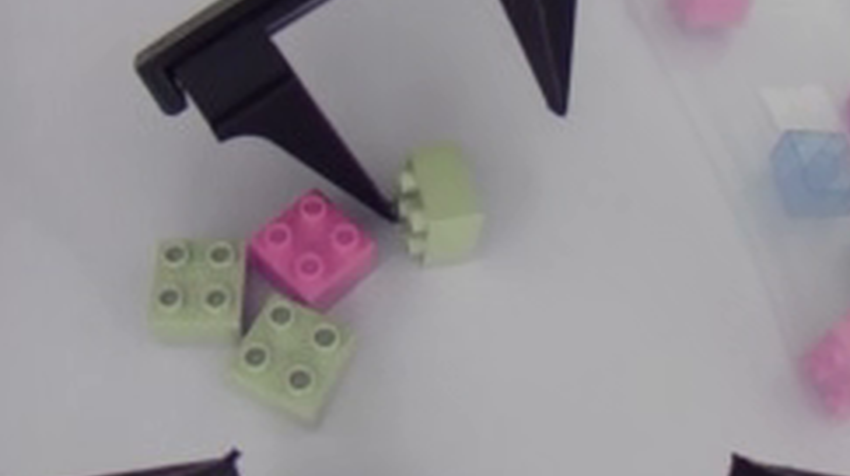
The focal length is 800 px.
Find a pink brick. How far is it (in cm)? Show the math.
Pixel: (309, 250)
Opposite edges: (279, 218), (351, 290)
Apparent span = √((351 − 279)² + (290 − 218)²) = 102 px
Real span ≈ 3.5 cm
Depth = focal length × real span / apparent span = 800 × 3.5 / 102 = 27.5 cm
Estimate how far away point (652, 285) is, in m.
0.30
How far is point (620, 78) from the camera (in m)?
0.35
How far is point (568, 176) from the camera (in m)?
0.32
